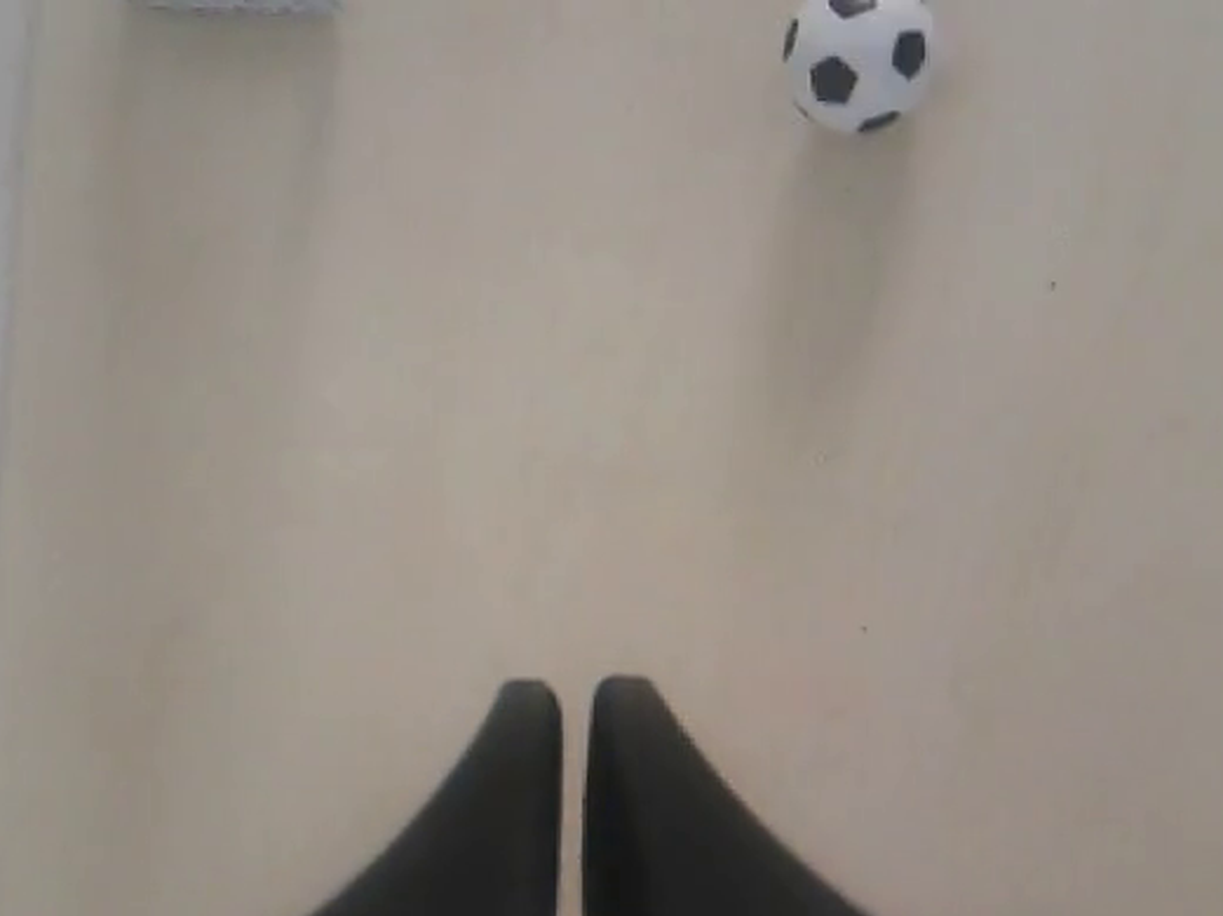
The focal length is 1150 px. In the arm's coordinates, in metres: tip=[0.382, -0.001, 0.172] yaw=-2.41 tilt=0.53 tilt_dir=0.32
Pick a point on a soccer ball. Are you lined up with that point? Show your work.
Soccer ball: at (857, 62)
Spot straight below the gripper: (951, 536)
Offset right in the picture ~ -0.021 m
Offset up in the picture ~ 0.109 m
Picture right, in the arm's axes = (cos(yaw), sin(yaw)) = (cos(-2.41), sin(-2.41)) = (-0.744, -0.668)
Picture up, in the arm's axes = (-sin(yaw), cos(yaw)) = (0.668, -0.744)
Move = offset right * picture right + offset up * picture up = -0.021 * (-0.744, -0.668) + 0.109 * (0.668, -0.744) = (0.088, -0.067) m
New position = tip + move = (0.382, -0.001) + (0.088, -0.067) = (0.470, -0.068) m
Length of the move = sqrt(0.088**2 + (-0.067)**2) = 0.111 m
Lined up (within 0.02 m)? 0.111 >= 0.02, so no
